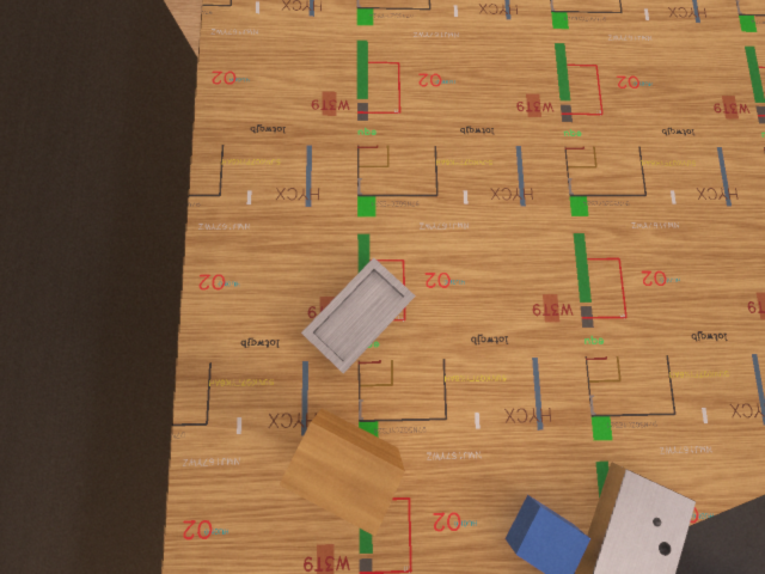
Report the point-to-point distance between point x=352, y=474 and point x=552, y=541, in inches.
6.4
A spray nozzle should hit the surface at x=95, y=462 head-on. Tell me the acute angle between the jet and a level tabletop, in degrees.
0
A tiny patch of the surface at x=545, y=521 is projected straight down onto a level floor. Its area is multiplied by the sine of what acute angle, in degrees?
90
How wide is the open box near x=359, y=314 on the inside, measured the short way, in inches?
1.3
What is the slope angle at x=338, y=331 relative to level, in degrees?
0
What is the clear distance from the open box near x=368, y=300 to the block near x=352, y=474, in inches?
1.3
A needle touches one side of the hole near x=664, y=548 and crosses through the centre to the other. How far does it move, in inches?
0.4
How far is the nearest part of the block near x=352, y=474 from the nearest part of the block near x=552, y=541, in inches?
4.2
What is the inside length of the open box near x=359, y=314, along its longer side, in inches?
2.8
